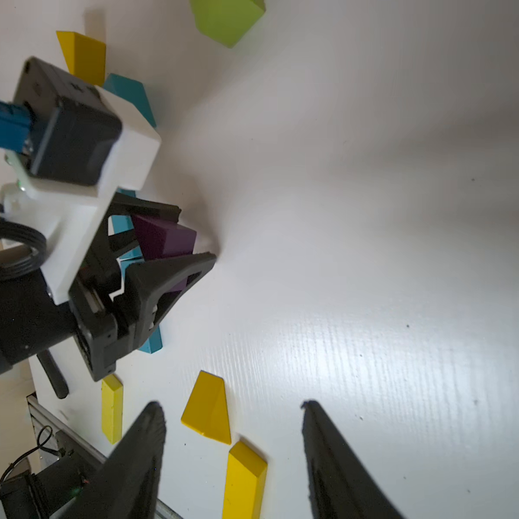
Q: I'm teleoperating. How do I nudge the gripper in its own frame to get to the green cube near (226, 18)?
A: 0.2 centimetres to the left, then 12.7 centimetres up, then 14.5 centimetres forward
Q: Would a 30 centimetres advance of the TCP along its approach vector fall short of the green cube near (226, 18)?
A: no
